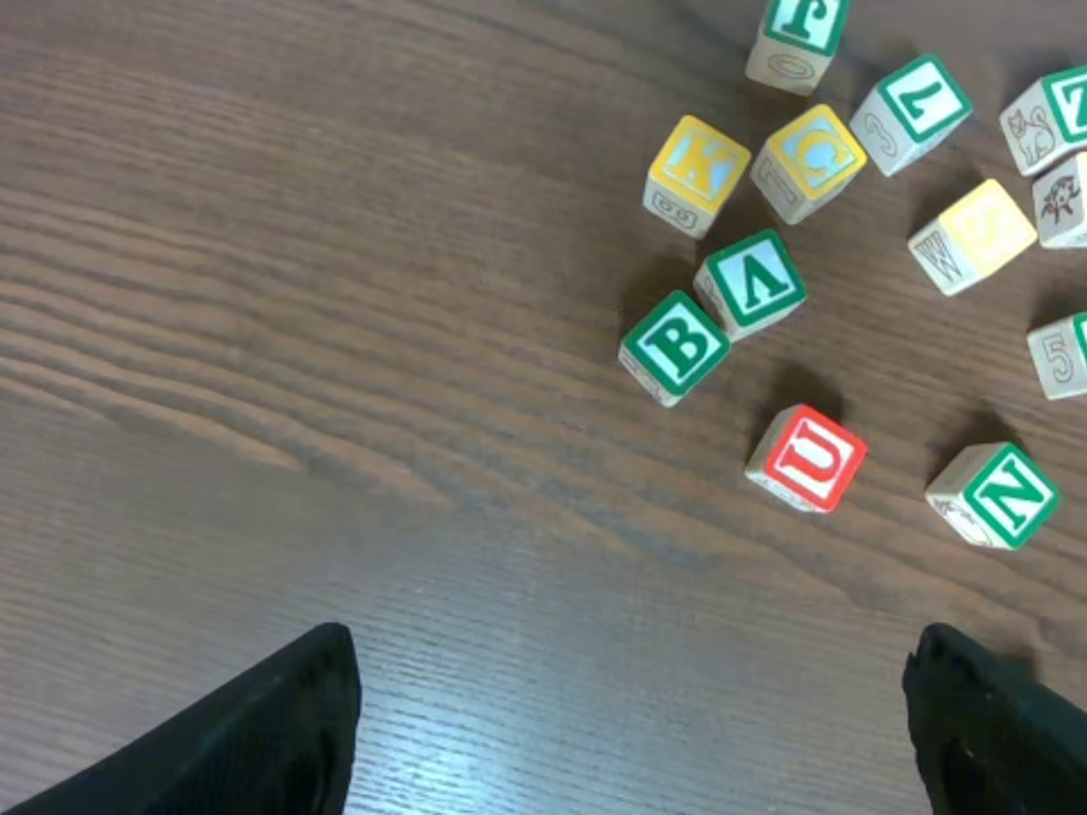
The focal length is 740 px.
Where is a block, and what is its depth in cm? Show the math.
Location: (977, 236)
Edge pixels: (950, 209), (996, 271)
Apparent span = √((996 - 950)² + (271 - 209)²) = 77 px
Actual span ≈ 3.0 cm
Depth = focal length × actual span / apparent span = 740 × 3.0 / 77 = 28.8 cm
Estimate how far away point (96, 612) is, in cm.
27.5
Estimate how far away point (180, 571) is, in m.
0.28
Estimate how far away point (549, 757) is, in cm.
27.9
